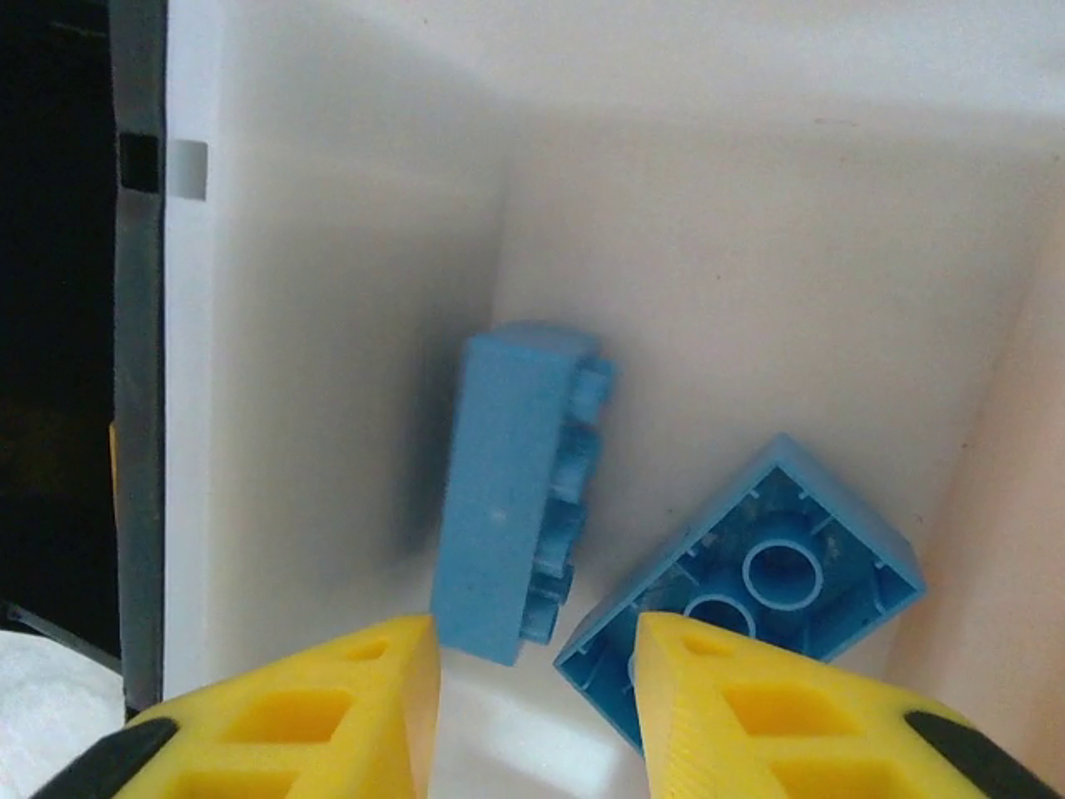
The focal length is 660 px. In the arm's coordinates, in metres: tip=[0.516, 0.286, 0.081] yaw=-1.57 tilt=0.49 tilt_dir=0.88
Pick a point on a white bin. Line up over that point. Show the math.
White bin: pixel (749, 200)
Spot straight below the gripper: (632, 522)
Error right in the image ≈ 0.022 m
Error up in the image ≈ 0.067 m
Image right, in the arm's axes = (cos(yaw), sin(yaw)) = (cos(-1.57), sin(-1.57)) = (0.001, -1.000)
Image up, in the arm's axes = (-sin(yaw), cos(yaw)) = (1.000, 0.001)
Move = error right × image right + error up × image up = 0.022 × (0.001, -1.000) + 0.067 × (1.000, 0.001) = (0.067, -0.022) m
New position = tip + move = (0.516, 0.286) + (0.067, -0.022) = (0.583, 0.264) m
Distance to move = √(0.067² + (-0.022)²) = 0.071 m
Lined up already (within 0.02 m)? 0.071 ≥ 0.02, so no
